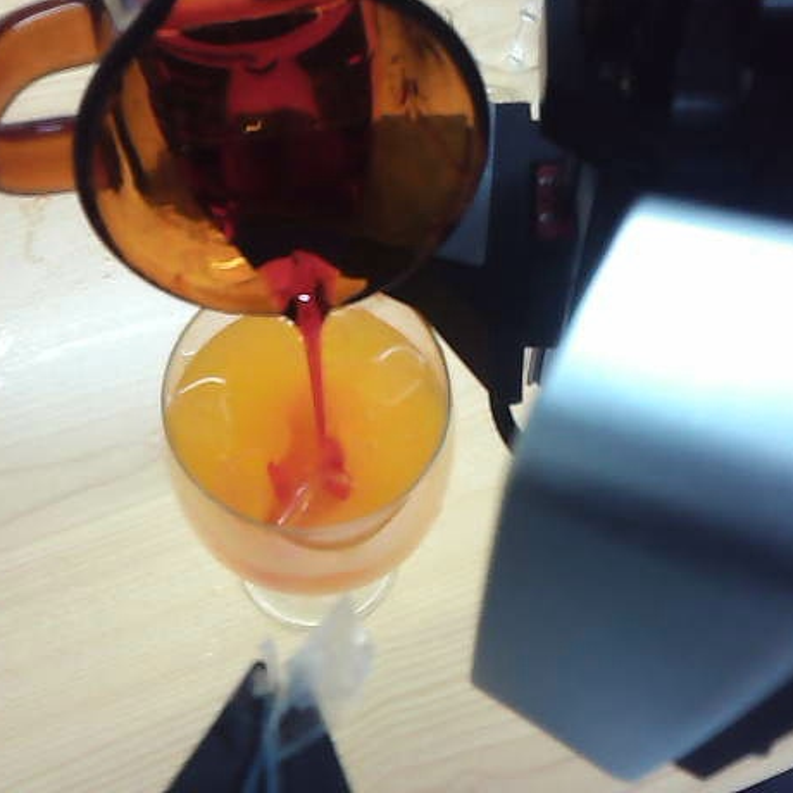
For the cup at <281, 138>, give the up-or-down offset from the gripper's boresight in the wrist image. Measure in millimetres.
up: 53 millimetres
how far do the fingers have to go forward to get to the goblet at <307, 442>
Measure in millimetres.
around 92 millimetres
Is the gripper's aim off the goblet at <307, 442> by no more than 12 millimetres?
nope
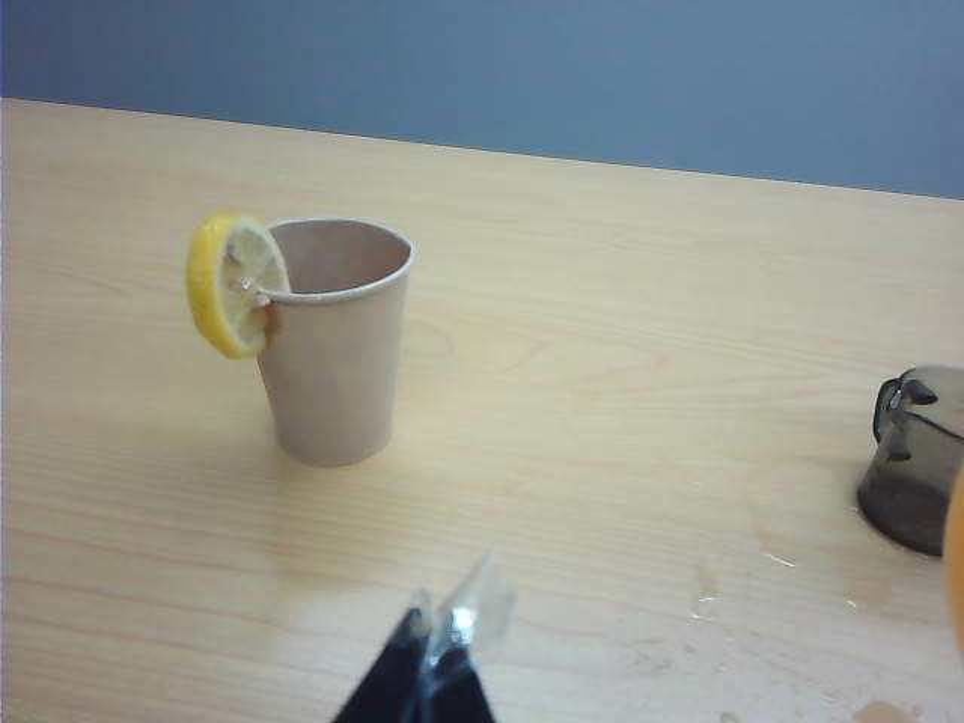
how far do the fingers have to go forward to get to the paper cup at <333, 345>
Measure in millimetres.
around 174 millimetres
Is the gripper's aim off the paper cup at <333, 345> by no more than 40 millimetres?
nope
